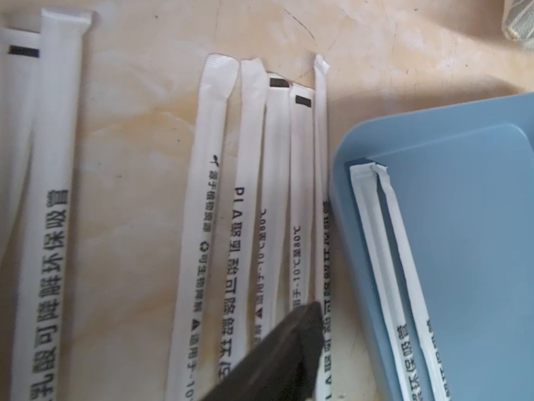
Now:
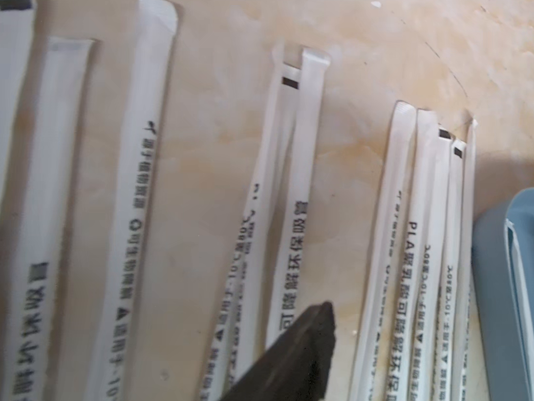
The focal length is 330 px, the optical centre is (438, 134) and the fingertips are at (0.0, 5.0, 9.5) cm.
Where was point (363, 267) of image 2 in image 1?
[173, 251]
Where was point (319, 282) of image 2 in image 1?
[106, 279]
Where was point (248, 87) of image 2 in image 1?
out of view
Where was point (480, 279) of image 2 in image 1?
[340, 233]
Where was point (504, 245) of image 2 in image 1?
[350, 187]
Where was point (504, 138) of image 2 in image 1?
[370, 77]
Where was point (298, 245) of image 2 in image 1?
[55, 242]
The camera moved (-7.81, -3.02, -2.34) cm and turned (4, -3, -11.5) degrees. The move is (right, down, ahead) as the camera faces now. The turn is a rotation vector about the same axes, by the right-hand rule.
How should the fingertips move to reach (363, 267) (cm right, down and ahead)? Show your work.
Same point in image 1: (173, 251)
Lens distortion: small
With the camera's turn undone = (173, 251) rotated by (-4, 3, 11.5) degrees = (175, 219)
Shift in x = 175 − 363 = -188 px
Pixels from centre = 175 − 438 = -263 px
Depth = (focal length × move right − pixels from centre × move ahead) / shift = (330 × (-7.81) − (-263) × (-2.34)) / (-188) = (-2577.3 − 615.42) / (-188) = -3192.72 / (-188) = 17.0 cm
Right of the camera ≈ -3.9 cm
Down from the camera ≈ 6.4 cm
Offset = (right, down, depth) − fingertips = (-3.9, 6.4, 17.0) − (0.0, 5.0, 9.5) = (-3.9, 1.4, 7.5) cm
Is that point where the fingertips would close? no
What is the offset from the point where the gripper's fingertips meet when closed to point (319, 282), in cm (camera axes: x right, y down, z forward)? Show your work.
Same point in image 1: (106, 279)
Lens distortion: small
With the camera's turn undone = (106, 279) rotated by (-4, 3, 11.5) degrees = (108, 232)
Shift in x = 108 − 319 = -211 px
Pixels from centre = 108 − 438 = -330 px
Depth = (focal length × move right − pixels from centre × move ahead) / shift = (330 × (-7.81) − (-330) × (-2.34)) / (-211) = (-2577.3 − 772.2) / (-211) = -3349.5 / (-211) = 15.9 cm
Right of the camera ≈ -5.7 cm
Down from the camera ≈ 6.7 cm
Offset = (right, down, depth) − fingertips = (-5.7, 6.7, 15.9) − (0.0, 5.0, 9.5) = (-5.7, 1.7, 6.4) cm
Is that point where the fingertips would close? no
